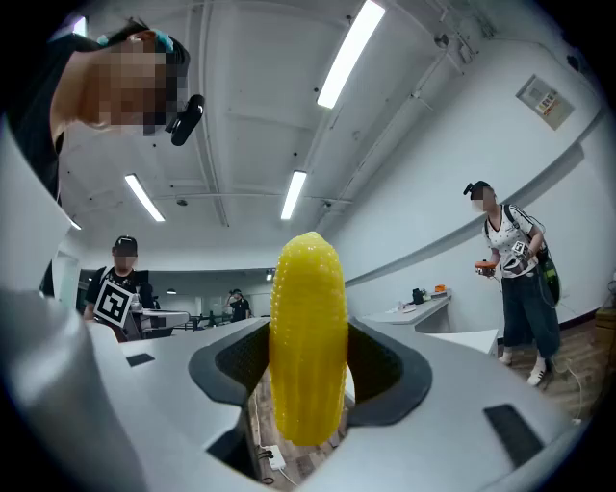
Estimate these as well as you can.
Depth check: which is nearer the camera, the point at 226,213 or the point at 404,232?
point at 404,232
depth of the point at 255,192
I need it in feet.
9.8
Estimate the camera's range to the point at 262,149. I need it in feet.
6.9
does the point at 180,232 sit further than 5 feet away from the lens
Yes.
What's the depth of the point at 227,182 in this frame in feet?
8.2
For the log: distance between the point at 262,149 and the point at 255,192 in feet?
3.5
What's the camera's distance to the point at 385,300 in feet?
8.3
